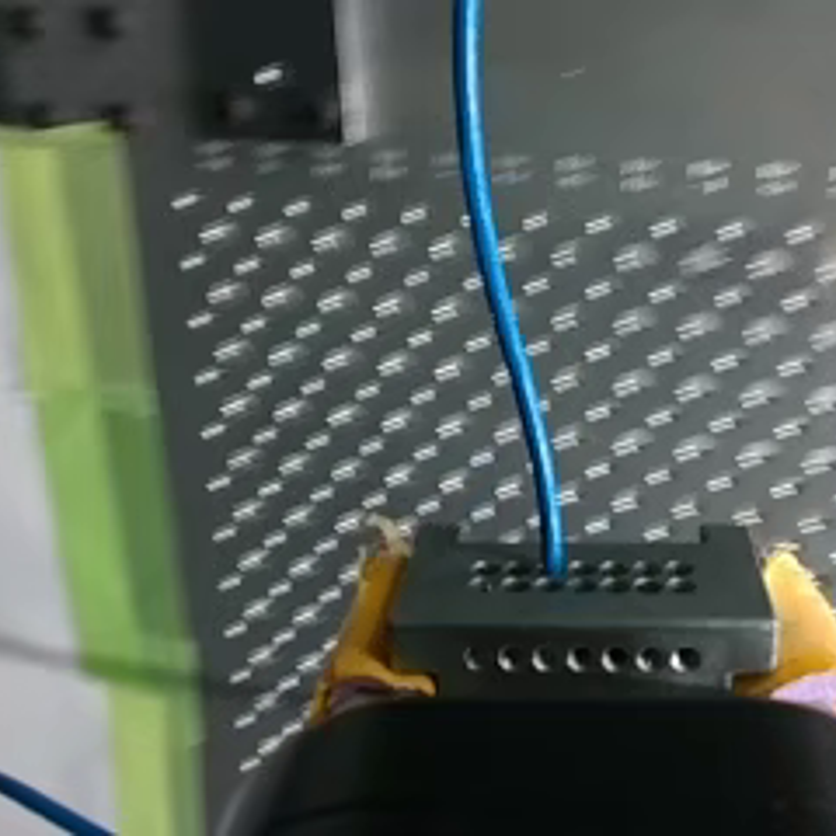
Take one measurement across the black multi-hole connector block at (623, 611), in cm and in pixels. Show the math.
Physical size ≈ 4.1 cm
Edges: (391, 611), (771, 611)
Apparent size = 771 - 391 = 380 px
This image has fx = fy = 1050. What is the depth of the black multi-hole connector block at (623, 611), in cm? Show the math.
Depth = focal length · physical size / apparent size = 1050 · 4.1 / 380 = 11.3 cm
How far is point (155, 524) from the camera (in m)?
0.392
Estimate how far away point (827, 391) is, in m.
0.318
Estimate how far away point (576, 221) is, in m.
0.319
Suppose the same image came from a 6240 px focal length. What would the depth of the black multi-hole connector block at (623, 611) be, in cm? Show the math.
Depth = focal length · physical size / apparent size = 6240 · 4.1 / 380 = 67.3 cm
